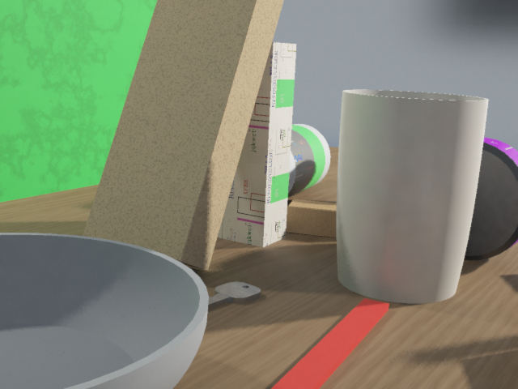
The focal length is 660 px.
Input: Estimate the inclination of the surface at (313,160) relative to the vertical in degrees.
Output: 9
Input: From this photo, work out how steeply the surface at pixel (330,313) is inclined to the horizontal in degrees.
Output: 0
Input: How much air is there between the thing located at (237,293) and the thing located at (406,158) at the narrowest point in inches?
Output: 2.2
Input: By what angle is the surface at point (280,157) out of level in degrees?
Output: 90
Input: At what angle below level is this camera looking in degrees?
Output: 12
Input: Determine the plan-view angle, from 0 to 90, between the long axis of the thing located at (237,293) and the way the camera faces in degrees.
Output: 41
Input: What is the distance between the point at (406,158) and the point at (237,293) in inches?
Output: 4.7
